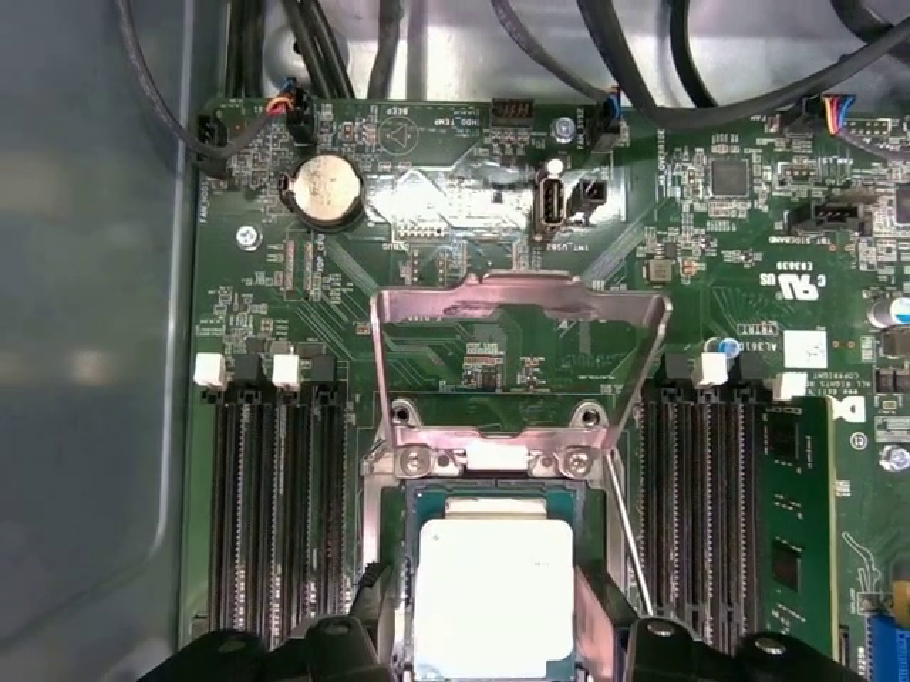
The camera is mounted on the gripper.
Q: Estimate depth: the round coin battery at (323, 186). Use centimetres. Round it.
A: It's about 16 cm away.
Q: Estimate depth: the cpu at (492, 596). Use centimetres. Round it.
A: It's about 15 cm away.
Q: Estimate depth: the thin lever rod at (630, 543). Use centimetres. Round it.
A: It's about 16 cm away.
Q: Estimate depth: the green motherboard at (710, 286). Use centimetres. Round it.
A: It's about 17 cm away.
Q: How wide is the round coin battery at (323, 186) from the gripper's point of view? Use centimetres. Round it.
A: I'd put it at 2 cm.
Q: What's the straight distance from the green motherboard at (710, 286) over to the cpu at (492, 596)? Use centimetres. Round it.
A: Looks like 11 cm.
